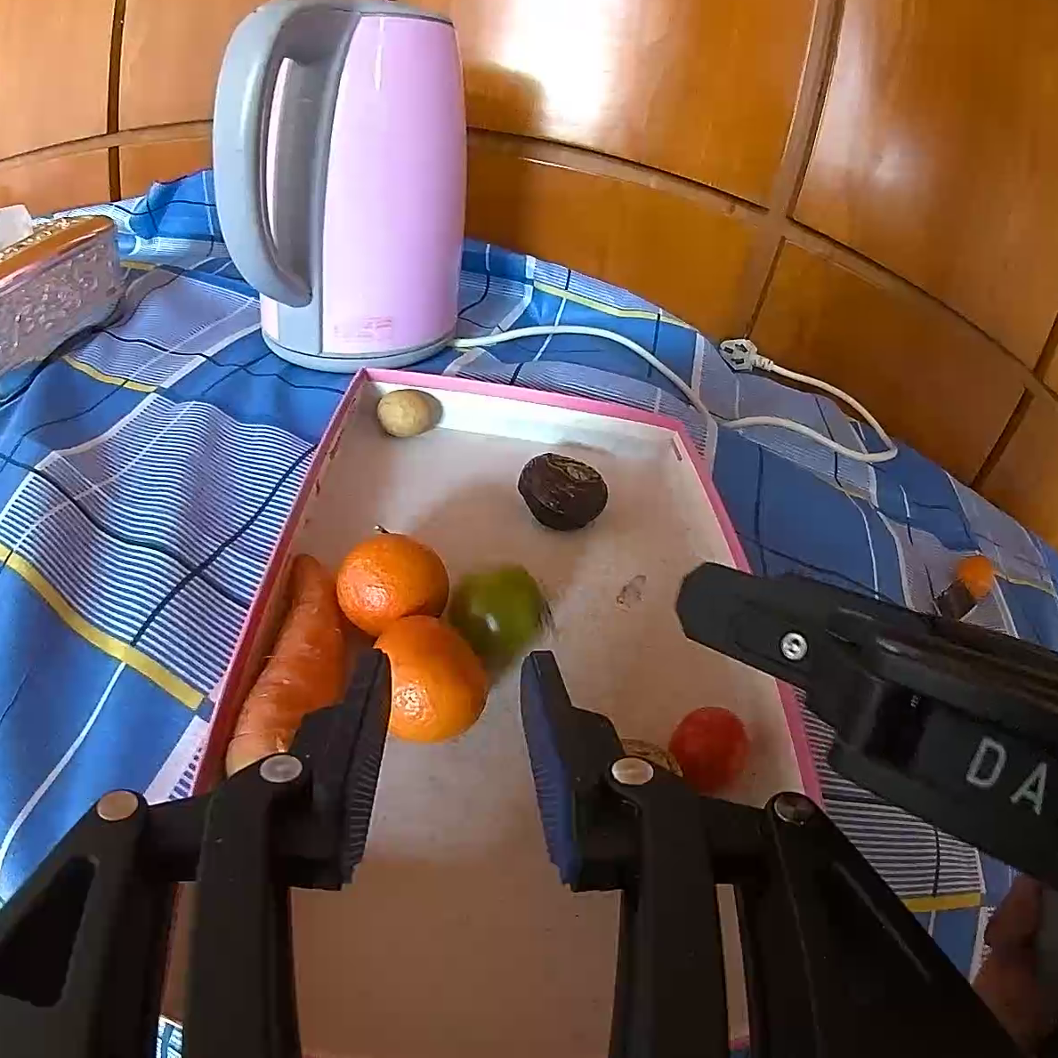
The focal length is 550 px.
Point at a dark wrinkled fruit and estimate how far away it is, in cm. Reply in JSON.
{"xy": [563, 489], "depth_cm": 24.3}
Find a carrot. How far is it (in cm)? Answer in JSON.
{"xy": [302, 678], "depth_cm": 15.3}
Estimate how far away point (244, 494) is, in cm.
24.7
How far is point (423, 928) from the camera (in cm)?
12.4
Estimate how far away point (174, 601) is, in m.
0.190
